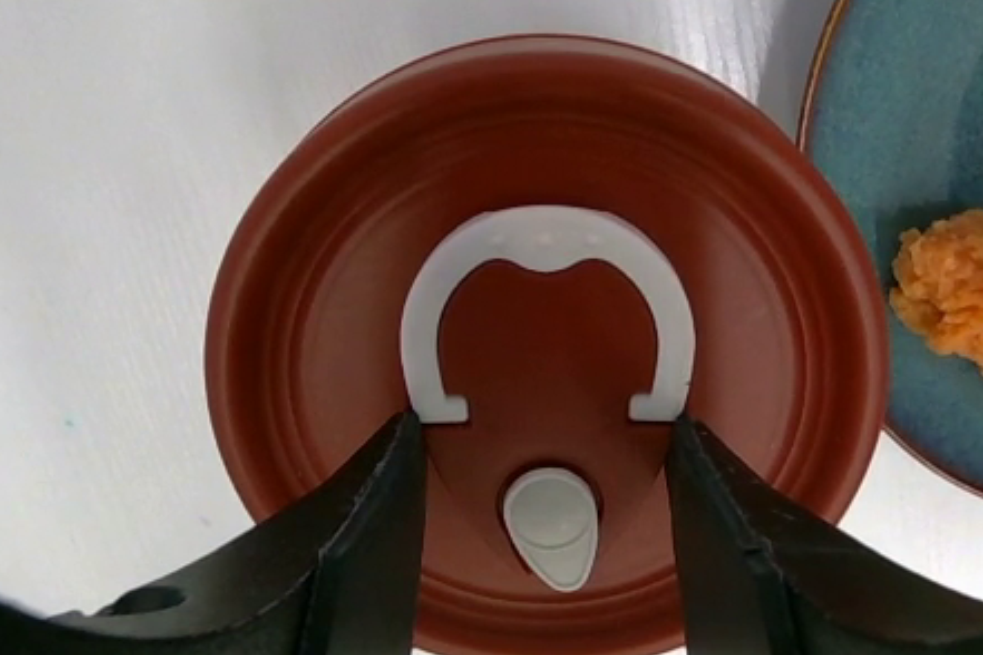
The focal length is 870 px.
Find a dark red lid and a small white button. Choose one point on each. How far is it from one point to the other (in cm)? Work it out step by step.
Dark red lid: at (502, 123), depth ≈ 13.1 cm
Small white button: at (551, 511), depth ≈ 14.7 cm
Offset across the image ≈ 6.2 cm
Depth offset = 14.7 - 13.1 = 1.6 cm
Straight-line distance = sqrt(offset across the image^2 + depth offset^2) = sqrt(6.2^2 + 1.6^2) = 6.4 cm
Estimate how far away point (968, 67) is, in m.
0.230
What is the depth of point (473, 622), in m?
0.164
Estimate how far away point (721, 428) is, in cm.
15.1
